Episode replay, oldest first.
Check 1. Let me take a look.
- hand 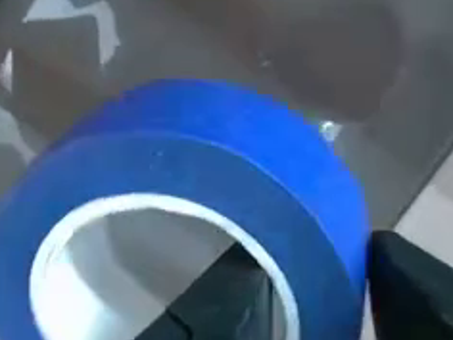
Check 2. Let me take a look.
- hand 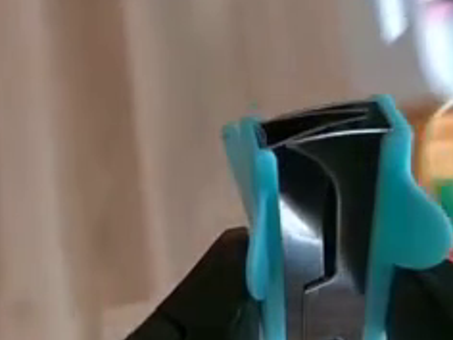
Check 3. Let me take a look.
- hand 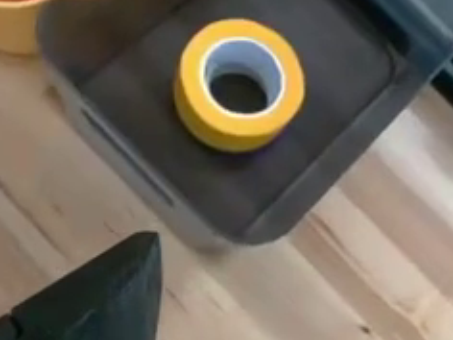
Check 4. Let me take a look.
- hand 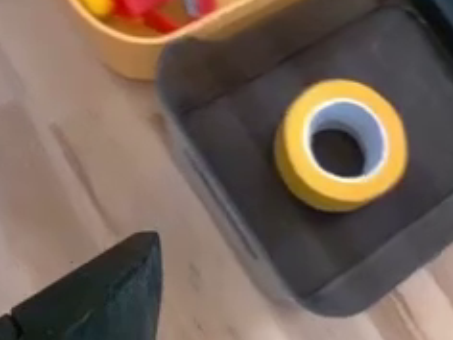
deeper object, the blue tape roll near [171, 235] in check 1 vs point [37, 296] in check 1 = the blue tape roll near [171, 235] in check 1
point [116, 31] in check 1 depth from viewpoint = 152 millimeters
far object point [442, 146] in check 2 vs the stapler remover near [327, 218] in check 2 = point [442, 146] in check 2
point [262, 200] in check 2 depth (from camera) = 87 millimeters
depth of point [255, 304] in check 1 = 82 millimeters
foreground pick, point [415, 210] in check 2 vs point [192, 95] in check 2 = point [415, 210] in check 2
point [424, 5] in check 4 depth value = 368 millimeters
